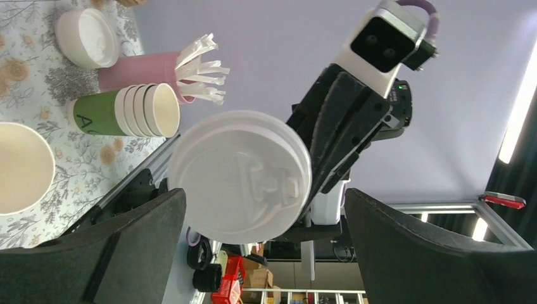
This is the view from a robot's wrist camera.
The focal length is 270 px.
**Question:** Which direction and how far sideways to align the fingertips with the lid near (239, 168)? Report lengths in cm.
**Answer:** 1.6 centimeters to the left.

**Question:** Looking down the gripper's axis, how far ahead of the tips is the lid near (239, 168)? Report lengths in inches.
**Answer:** 0.7 inches.

